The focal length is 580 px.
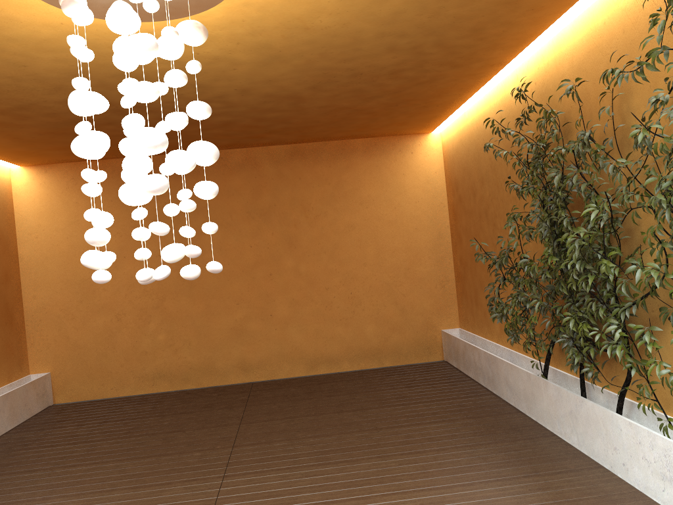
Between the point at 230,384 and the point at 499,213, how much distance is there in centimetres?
398

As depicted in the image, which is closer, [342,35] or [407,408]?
[342,35]

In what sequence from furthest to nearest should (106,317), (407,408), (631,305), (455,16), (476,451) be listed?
(106,317), (407,408), (476,451), (455,16), (631,305)

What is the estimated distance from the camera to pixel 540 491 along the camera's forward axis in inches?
136

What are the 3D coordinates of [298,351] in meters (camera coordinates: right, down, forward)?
(-0.49, 1.28, 7.54)

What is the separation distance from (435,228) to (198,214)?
3087mm

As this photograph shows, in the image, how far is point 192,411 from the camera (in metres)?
6.21

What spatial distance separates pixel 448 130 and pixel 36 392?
5900 mm

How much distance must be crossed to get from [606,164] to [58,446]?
512 cm

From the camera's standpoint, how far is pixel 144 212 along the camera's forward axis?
2801 mm

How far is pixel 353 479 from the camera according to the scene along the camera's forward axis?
3.92 m

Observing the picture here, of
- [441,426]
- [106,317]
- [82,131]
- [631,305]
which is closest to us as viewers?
[82,131]

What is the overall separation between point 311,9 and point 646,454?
3198 millimetres

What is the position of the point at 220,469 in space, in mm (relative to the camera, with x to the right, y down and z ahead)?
(-870, 1624, 4370)

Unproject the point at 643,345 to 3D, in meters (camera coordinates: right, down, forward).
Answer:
(1.90, 0.58, 3.61)

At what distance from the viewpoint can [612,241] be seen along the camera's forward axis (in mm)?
3849

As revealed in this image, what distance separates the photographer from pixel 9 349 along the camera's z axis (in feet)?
22.4

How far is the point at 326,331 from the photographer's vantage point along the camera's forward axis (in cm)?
756

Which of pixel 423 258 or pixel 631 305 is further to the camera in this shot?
pixel 423 258

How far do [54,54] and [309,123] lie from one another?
3.11 meters

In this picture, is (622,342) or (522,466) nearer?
(622,342)

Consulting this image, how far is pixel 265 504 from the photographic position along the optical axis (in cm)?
366

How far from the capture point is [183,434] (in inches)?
211
